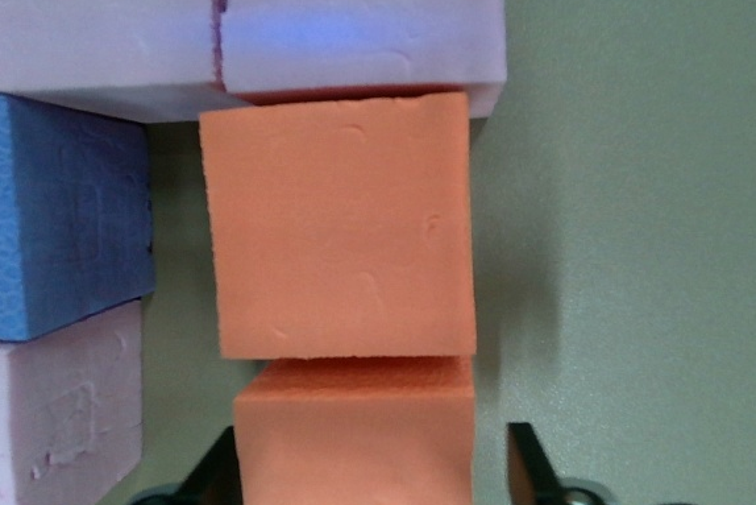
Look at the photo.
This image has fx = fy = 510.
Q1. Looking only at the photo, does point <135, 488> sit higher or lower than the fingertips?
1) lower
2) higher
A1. 1

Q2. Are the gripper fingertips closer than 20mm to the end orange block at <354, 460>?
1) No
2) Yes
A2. 1

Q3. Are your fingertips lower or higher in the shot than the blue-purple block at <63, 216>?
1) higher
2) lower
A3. 2

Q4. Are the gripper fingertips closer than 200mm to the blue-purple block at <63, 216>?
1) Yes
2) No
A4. 1

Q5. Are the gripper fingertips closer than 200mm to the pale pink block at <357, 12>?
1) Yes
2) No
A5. 1

